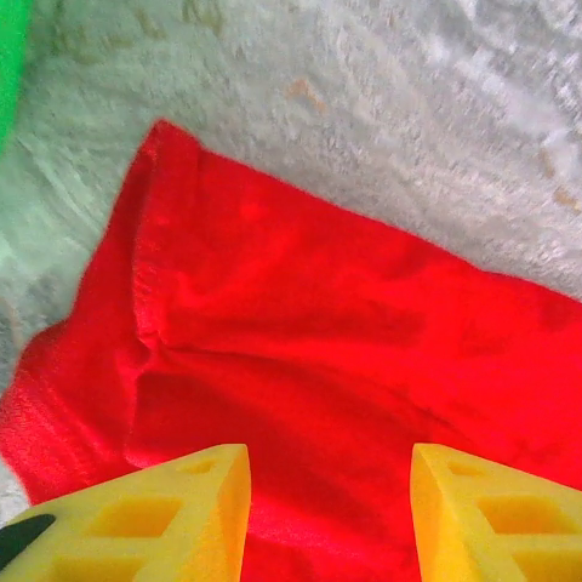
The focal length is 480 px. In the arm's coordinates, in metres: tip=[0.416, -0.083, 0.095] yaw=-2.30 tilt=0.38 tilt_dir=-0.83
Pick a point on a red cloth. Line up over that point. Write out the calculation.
Red cloth: at (353, 314)
Spot straight below the gripper: (320, 380)
Gap right in the image ≈ 0.010 m
Gap up in the image ≈ 0.023 m
Image right, in the arm's axes = (cos(yaw), sin(yaw)) = (cos(-2.30), sin(-2.30)) = (-0.666, -0.746)
Image up, in the arm's axes = (-sin(yaw), cos(yaw)) = (0.746, -0.666)
Move = gap right × image right + gap up × image up = 0.010 × (-0.666, -0.746) + 0.023 × (0.746, -0.666) = (0.010, -0.023) m
Goal = tip + move = (0.416, -0.083) + (0.010, -0.023) = (0.426, -0.106) m
Length of the move = √(0.010² + (-0.023)²) = 0.025 m
Already lined up (within 0.02 m)? 0.025 ≥ 0.02, so no
